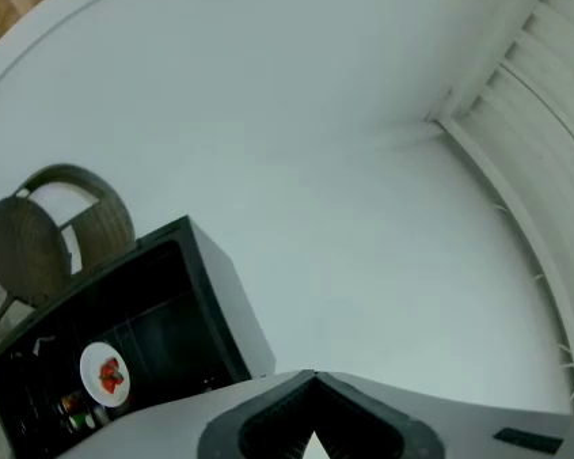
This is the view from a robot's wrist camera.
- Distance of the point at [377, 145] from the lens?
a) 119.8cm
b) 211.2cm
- a)
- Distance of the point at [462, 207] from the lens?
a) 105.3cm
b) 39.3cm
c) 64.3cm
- a)
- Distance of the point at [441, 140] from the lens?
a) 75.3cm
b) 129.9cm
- b)
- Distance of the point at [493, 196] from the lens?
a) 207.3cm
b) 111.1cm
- b)
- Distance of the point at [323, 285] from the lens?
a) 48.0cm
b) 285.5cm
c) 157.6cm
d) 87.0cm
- d)
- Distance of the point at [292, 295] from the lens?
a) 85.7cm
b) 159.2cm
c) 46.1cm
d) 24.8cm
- a)
